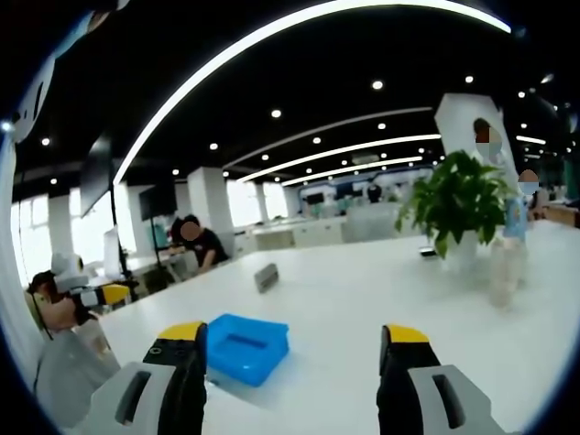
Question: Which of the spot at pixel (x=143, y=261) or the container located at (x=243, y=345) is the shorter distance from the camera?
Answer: the container located at (x=243, y=345)

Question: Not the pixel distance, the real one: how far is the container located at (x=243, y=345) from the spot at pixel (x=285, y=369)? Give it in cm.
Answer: 11.4 centimeters

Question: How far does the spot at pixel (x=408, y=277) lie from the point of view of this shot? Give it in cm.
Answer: 48.5 centimeters

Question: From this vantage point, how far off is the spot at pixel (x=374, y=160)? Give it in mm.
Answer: 4650 millimeters

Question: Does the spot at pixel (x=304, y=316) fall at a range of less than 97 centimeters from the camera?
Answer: yep

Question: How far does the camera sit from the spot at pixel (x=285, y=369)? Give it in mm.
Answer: 243 millimeters

